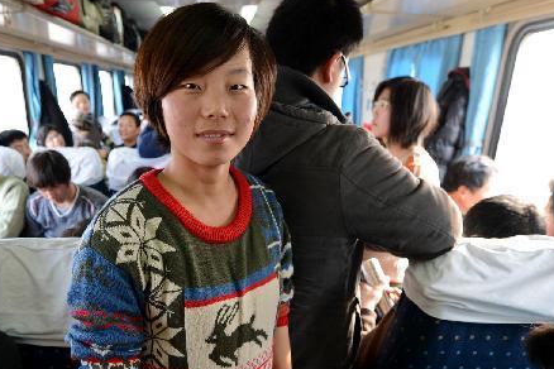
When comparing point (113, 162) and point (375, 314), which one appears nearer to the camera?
point (375, 314)

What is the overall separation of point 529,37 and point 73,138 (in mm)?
6736

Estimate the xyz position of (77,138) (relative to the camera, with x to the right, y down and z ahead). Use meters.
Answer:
(-3.41, -0.76, 6.91)

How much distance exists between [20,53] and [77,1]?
2.21 m

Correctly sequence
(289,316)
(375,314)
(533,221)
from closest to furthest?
(289,316), (533,221), (375,314)

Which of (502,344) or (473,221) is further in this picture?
(473,221)

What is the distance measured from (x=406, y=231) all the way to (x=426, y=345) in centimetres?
46

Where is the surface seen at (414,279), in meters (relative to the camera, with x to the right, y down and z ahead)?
(0.44, 0.33, 1.47)

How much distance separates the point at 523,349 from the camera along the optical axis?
1.49m

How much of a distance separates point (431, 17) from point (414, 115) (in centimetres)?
306

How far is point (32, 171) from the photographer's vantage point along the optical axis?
10.3ft

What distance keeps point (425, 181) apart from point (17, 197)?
3.53m

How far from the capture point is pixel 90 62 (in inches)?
390

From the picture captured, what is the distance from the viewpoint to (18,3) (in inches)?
149

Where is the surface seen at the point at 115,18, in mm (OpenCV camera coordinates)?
(-2977, -2928, 7810)

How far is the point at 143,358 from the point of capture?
3.06ft

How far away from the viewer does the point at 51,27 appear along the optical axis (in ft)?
16.6

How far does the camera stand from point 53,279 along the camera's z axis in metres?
1.23

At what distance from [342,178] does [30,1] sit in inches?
164

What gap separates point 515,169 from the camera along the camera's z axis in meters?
4.62

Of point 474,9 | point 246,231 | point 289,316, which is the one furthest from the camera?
point 474,9

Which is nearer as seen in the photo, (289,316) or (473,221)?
(289,316)

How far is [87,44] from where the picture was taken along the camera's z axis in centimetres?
709
